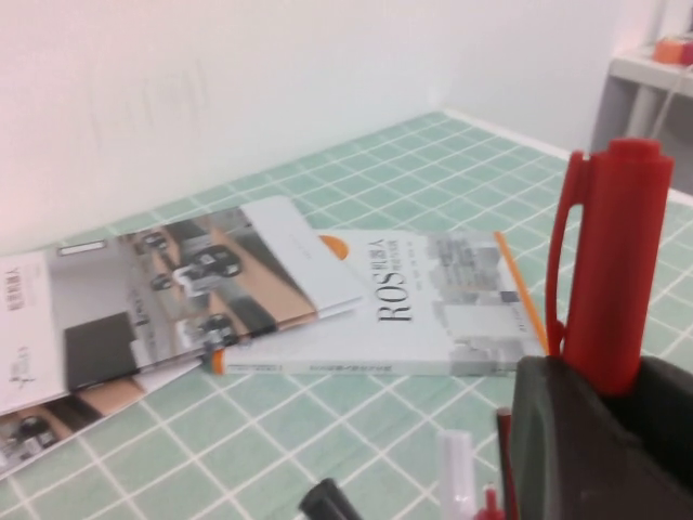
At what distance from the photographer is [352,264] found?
0.552 metres

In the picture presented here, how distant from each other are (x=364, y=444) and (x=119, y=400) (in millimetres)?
170

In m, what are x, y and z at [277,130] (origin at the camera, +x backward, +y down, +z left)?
(-0.705, -0.148, 0.066)

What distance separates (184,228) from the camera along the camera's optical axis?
0.595 metres

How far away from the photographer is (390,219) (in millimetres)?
626

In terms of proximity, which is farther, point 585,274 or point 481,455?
point 481,455

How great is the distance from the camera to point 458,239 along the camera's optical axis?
58.4 centimetres

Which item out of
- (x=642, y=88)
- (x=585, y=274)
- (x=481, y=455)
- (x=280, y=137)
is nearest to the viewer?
(x=585, y=274)

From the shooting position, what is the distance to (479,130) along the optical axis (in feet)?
2.618

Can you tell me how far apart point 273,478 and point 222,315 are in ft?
0.447

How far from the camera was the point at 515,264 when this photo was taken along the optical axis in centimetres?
55.3

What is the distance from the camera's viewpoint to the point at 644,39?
1045 millimetres

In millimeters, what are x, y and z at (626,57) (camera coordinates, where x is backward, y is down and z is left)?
(-1044, -332, -452)

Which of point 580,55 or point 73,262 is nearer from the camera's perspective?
point 73,262

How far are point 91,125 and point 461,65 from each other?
464mm

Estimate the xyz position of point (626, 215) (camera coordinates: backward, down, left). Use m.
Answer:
(-0.098, -0.008, -0.042)

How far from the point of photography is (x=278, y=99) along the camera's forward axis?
0.686 m

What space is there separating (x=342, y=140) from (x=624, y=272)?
26.97 inches

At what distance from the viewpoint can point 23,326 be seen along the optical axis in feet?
1.602

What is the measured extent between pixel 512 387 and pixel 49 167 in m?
0.428

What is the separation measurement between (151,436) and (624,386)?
37.7 cm

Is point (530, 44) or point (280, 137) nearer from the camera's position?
point (280, 137)

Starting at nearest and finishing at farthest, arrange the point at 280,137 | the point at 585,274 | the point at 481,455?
the point at 585,274 → the point at 481,455 → the point at 280,137
